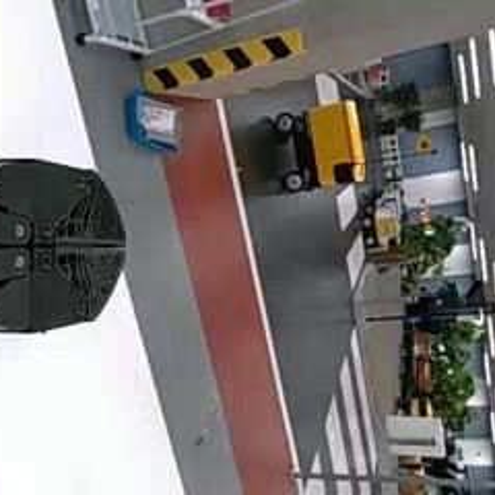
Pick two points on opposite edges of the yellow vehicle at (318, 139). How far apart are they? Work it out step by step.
Actual size ≈ 69.4 cm
Endpoints: (314, 108), (326, 185)
Size in pixels = √((326 - 314)² + (185 - 108)²) = 78 px
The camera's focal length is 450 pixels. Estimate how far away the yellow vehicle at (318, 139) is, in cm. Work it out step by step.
Depth = focal length × actual size / size in pixels = 450 × 69.4 / 78 = 400.4 cm
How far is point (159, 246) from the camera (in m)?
2.141
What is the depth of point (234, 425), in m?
2.629
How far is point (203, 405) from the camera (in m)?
2.321
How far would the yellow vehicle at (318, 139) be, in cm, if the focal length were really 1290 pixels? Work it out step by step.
Depth = focal length × actual size / size in pixels = 1290 × 69.4 / 78 = 1147.8 cm
